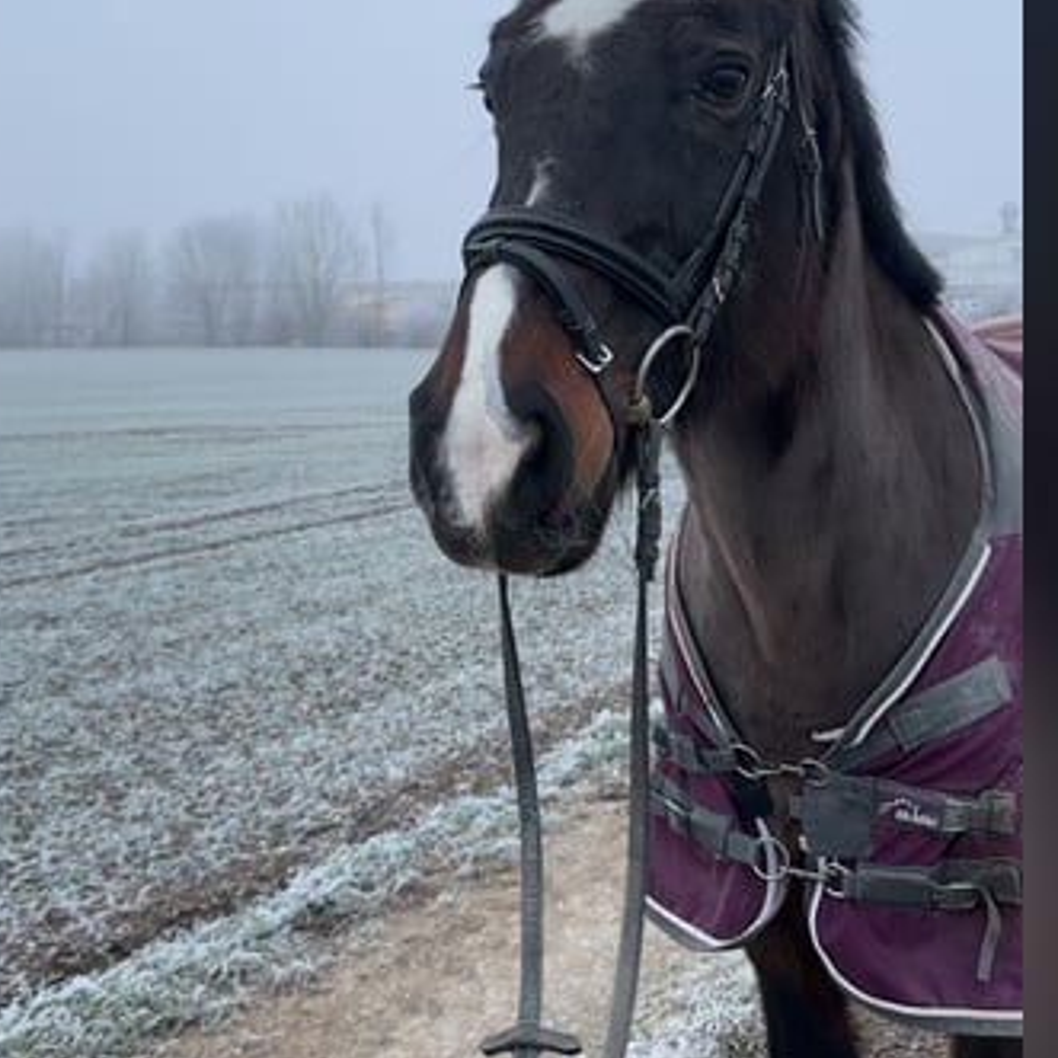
The scene depth at the horse blanket at (877, 778) is 1.62m.
